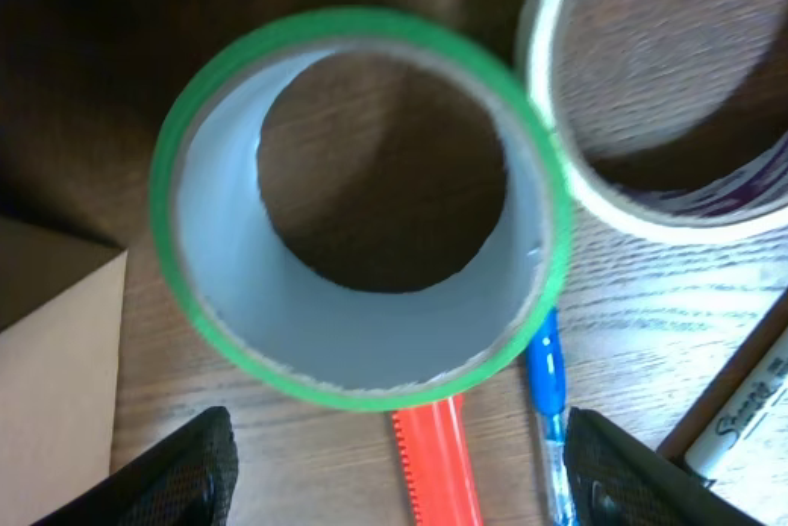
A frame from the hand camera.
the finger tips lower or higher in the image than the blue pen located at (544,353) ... lower
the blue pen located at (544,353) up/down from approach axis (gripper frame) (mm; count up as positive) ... -26
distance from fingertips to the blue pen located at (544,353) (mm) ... 80
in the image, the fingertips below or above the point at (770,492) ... above
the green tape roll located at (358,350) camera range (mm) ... 133
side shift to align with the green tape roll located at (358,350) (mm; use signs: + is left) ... +12
